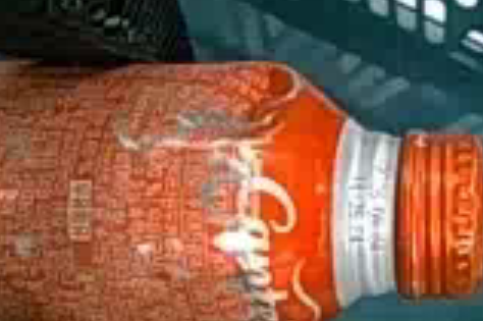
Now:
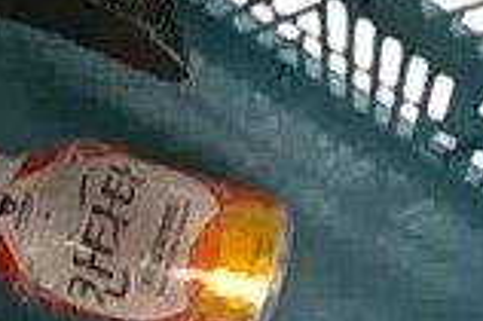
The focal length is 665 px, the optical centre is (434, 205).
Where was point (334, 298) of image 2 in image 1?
hidden
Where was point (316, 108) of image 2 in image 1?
[332, 24]
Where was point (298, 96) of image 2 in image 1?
[310, 11]
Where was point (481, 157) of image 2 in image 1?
out of view
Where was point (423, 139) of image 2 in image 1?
[456, 39]
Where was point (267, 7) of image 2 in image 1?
out of view
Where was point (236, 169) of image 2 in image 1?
hidden
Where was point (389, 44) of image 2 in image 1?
out of view
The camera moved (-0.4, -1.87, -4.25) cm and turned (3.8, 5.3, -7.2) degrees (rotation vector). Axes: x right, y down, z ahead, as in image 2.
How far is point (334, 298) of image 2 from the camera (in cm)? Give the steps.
Same point in image 1: hidden, so can't triangulate
Depth ≈ 33.8 cm
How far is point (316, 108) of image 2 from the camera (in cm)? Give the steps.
Same point in image 1: (332, 24)
Lens distortion: small
Corrected for the turn = (332, 24) rotated by (-3.8, -5.3, 7.2) degrees = (291, 53)
Parallax in y = 53 - 108 = -55 px
Pixels from centre = 53 - 205 = -152 px
Depth = (focal length * move down - pixels from centre * move ahead) / parallax = (665 * (-1.87) - (-152) * (-4.25)) / (-55) = (-1243.55 - 646) / (-55) = -1889.55 / (-55) = 34.4 cm
